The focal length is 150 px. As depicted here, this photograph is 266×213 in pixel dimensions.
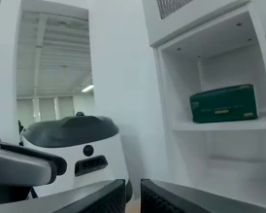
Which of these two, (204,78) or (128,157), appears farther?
(128,157)

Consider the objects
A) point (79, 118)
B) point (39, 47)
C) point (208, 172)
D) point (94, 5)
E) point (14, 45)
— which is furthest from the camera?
point (39, 47)

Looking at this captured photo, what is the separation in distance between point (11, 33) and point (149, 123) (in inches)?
58.60

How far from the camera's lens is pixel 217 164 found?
0.53 m

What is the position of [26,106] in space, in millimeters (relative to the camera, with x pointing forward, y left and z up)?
(5225, 4294, 2)

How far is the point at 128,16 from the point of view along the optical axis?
95.7 cm

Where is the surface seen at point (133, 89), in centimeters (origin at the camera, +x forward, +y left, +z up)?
(97.4, -0.3, 11.0)

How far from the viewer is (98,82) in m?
1.43

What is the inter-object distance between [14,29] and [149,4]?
142.3 centimetres

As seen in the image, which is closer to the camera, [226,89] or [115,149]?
[226,89]

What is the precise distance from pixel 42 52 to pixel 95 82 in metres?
2.15

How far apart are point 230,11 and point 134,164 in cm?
101.0

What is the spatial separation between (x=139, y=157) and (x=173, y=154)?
23.04 inches

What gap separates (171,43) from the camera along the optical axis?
39.8 centimetres

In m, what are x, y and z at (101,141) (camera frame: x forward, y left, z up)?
(0.707, 0.156, -0.173)

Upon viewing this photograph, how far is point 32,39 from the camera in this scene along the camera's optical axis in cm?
212.3

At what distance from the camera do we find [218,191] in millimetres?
414

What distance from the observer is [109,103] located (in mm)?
1270

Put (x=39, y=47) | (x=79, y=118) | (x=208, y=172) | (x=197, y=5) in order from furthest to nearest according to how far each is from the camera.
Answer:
(x=39, y=47) → (x=79, y=118) → (x=208, y=172) → (x=197, y=5)

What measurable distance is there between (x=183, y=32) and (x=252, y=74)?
0.960ft

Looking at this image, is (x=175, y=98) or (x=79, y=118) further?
(x=79, y=118)

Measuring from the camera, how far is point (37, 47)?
2302mm

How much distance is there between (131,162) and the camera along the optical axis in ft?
3.42
